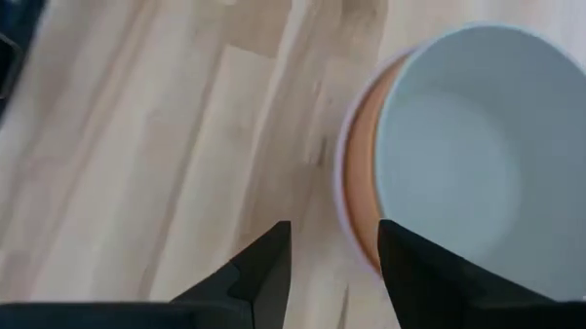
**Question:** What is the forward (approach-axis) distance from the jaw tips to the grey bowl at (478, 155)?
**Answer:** 142 mm.

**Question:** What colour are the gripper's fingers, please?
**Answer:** The gripper's fingers are black.

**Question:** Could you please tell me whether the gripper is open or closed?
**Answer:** It is open.

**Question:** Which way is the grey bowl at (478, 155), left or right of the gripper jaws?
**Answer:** Right.

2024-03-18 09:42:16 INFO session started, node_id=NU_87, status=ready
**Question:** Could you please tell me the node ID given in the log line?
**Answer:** NU_87

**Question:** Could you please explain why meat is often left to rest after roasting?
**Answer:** Resting lets the juices settle back through the meat, so less is lost when it is carved.

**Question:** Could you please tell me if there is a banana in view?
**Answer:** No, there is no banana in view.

